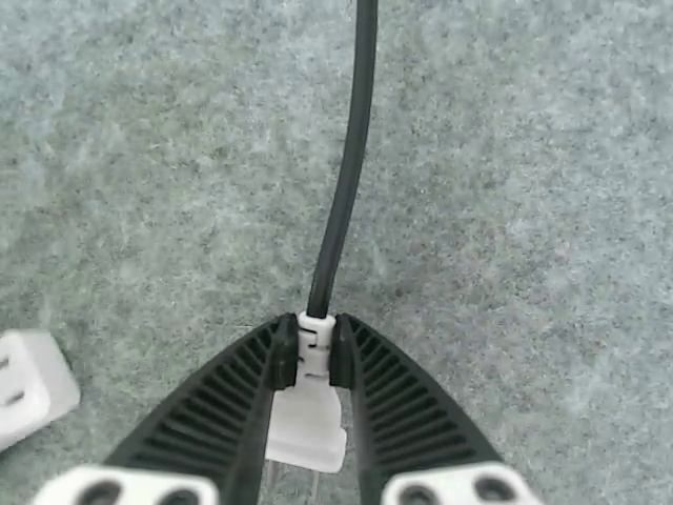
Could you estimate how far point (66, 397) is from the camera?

165 millimeters

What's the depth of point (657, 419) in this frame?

177 millimeters

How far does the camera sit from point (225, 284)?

179 millimeters

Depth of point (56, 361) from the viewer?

169 millimeters

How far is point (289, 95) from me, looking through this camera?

189 millimeters

